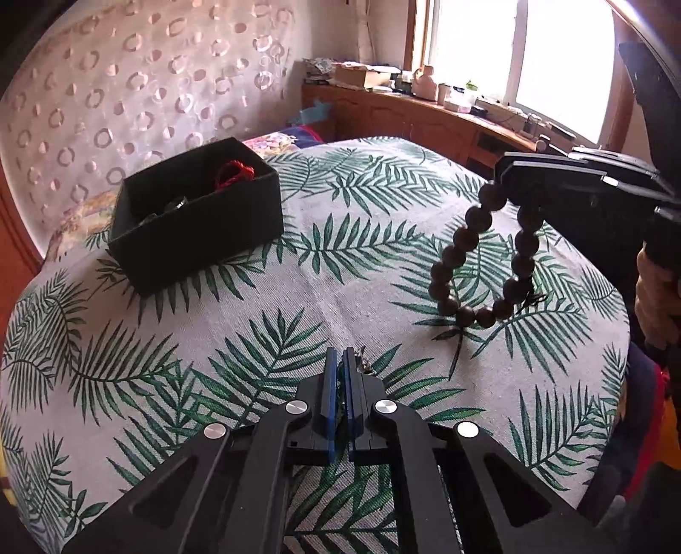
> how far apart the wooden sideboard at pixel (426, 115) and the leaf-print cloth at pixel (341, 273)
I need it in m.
1.365 m
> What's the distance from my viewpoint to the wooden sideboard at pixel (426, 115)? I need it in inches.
Looks like 43.2 in.
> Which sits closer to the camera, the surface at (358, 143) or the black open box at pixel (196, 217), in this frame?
The black open box at pixel (196, 217) is closest.
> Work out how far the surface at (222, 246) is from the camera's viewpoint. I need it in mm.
That's 175 mm.
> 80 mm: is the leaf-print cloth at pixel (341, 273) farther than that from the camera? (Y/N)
Y
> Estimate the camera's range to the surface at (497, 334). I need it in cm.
Roughly 15.3 cm from the viewpoint.
